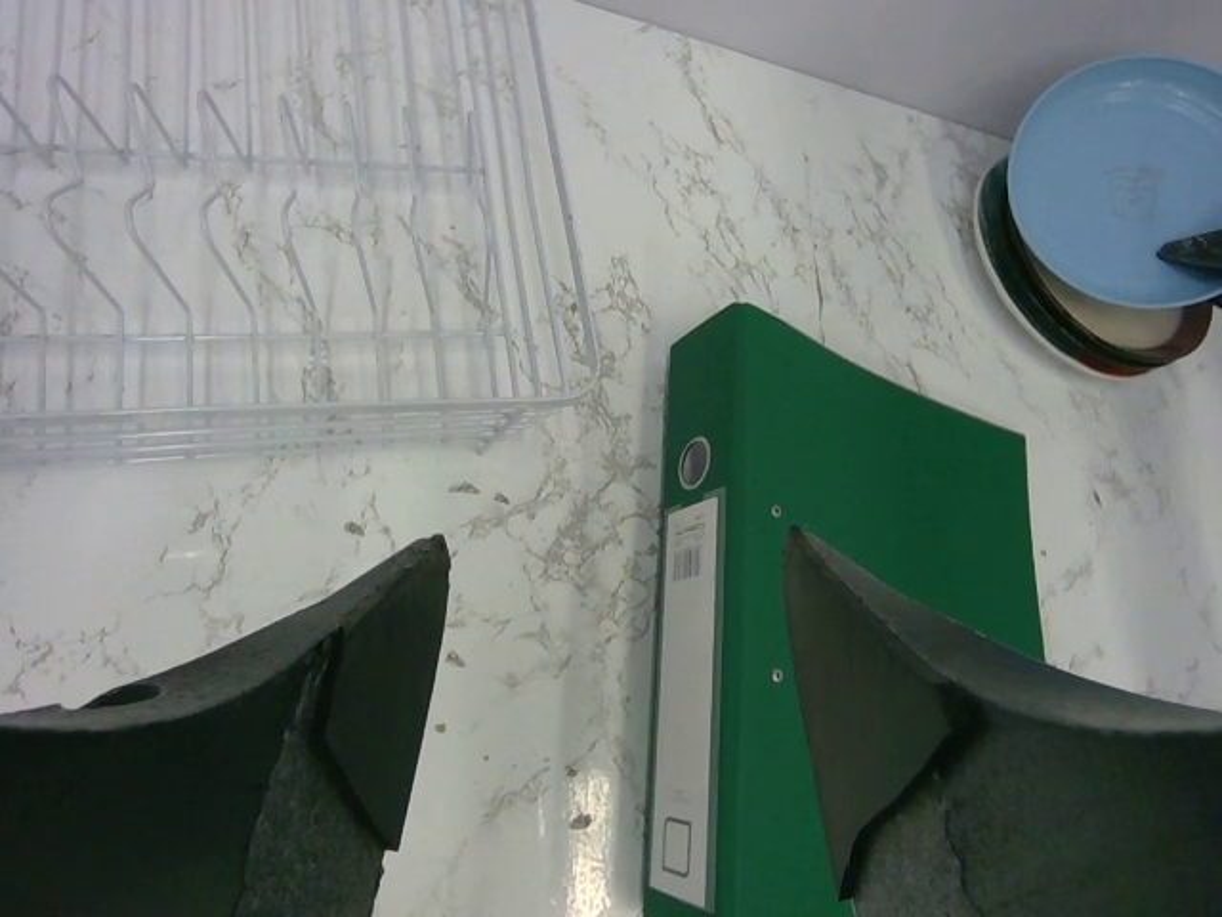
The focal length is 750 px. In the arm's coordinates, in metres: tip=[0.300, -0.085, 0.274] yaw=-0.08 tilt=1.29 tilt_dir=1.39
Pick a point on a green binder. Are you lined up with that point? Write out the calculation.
Green binder: pixel (860, 497)
Spot straight below the gripper: (454, 685)
Offset right in the picture ≈ 0.215 m
Offset up in the picture ≈ 0.106 m
Picture right, in the arm's axes = (cos(yaw), sin(yaw)) = (cos(-0.08), sin(-0.08)) = (0.997, -0.080)
Picture up, in the arm's axes = (-sin(yaw), cos(yaw)) = (0.080, 0.997)
Move = offset right × picture right + offset up × picture up = 0.215 × (0.997, -0.080) + 0.106 × (0.080, 0.997) = (0.223, 0.088) m
New position = tip + move = (0.300, -0.085) + (0.223, 0.088) = (0.523, 0.003) m
Distance to move = √(0.223² + 0.088²) = 0.240 m
Lined up (within 0.02 m)? 0.240 ≥ 0.02, so no
